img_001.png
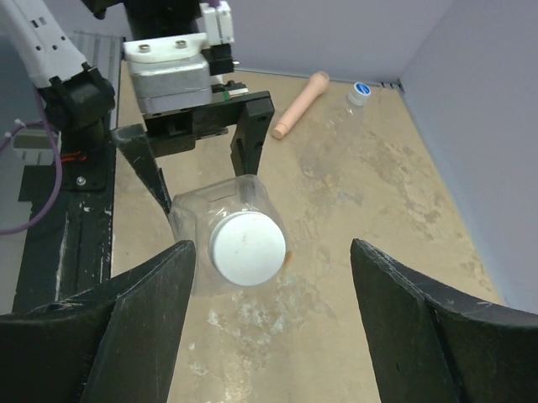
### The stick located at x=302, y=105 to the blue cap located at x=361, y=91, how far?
approximately 23.3 centimeters

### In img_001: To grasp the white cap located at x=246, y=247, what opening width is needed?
approximately 4.0 centimeters

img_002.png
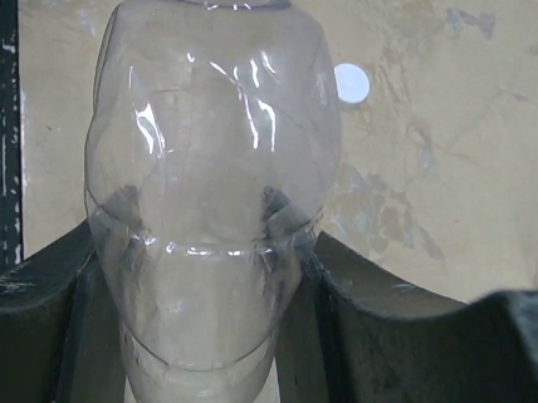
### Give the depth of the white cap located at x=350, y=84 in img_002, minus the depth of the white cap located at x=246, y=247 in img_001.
26.8 centimeters

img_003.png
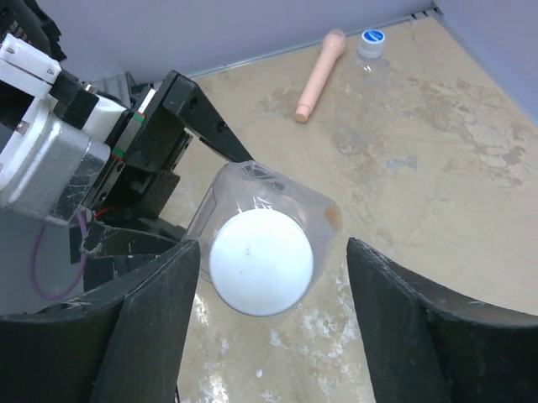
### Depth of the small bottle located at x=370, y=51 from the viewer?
approximately 42.0 centimeters

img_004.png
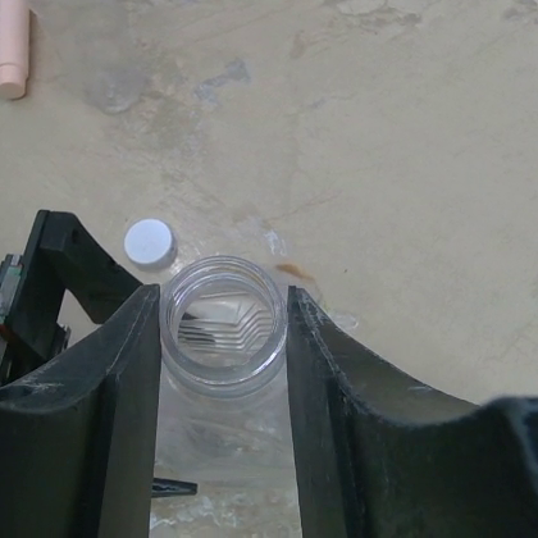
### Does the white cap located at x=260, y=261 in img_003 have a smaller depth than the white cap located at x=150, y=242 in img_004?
yep

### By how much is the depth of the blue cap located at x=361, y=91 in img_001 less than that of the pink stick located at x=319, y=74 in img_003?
13.1 centimeters

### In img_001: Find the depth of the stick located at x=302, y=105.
approximately 72.8 centimeters

